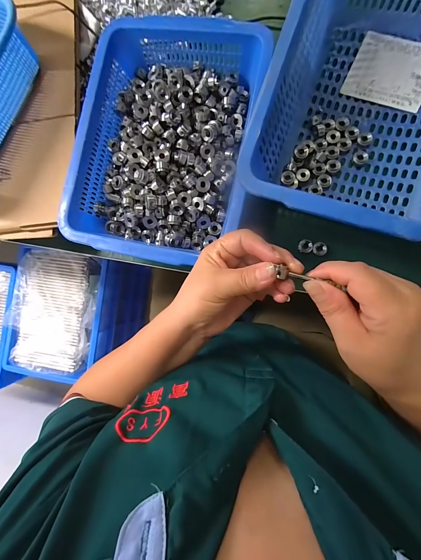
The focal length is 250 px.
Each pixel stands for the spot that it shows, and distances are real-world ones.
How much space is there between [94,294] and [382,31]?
2.764 feet

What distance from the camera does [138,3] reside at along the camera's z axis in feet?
1.309

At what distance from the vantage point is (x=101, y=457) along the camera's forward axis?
0.188 metres

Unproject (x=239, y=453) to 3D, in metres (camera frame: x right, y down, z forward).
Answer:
(0.019, 0.114, 0.168)

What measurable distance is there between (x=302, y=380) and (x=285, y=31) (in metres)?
0.384

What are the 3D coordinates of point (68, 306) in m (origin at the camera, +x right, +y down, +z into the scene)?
(-0.440, 0.083, 0.778)

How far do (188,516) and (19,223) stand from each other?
405 millimetres

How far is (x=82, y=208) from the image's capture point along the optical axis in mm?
340

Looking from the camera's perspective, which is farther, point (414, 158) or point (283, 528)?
point (414, 158)

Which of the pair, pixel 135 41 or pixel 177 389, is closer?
pixel 177 389

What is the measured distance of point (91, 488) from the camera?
0.170m

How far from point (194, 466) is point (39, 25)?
60.1 cm

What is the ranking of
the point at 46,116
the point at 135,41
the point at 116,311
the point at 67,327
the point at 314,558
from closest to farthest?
the point at 314,558
the point at 135,41
the point at 46,116
the point at 67,327
the point at 116,311

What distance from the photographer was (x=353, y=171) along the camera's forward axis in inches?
14.66

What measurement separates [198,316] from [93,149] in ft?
0.922

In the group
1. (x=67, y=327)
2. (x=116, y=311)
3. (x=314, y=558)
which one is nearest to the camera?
(x=314, y=558)

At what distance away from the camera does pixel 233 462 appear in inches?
6.40

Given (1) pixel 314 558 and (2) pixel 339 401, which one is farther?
(2) pixel 339 401

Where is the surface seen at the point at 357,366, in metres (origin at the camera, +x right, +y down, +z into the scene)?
(0.120, 0.070, 0.208)

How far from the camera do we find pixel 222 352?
0.305 m

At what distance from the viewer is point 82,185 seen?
1.104 ft

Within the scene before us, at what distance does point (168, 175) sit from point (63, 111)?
20.0 cm

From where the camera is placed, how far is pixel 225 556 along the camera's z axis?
136 mm
